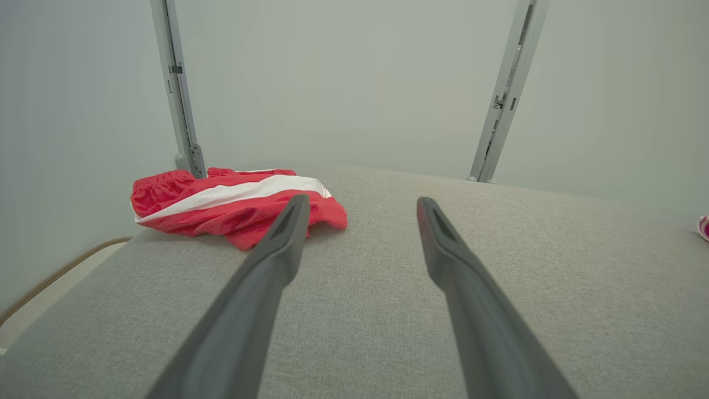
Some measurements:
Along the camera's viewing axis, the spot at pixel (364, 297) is 266 millimeters out.
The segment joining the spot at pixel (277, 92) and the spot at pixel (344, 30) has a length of 276 millimeters.
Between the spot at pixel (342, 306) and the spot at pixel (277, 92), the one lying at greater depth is the spot at pixel (277, 92).
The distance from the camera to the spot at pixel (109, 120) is 597 millimeters.
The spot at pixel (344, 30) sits 760 millimeters from the camera.
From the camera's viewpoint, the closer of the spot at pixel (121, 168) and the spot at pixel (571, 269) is the spot at pixel (571, 269).
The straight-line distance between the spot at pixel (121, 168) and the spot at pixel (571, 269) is 905 millimeters.
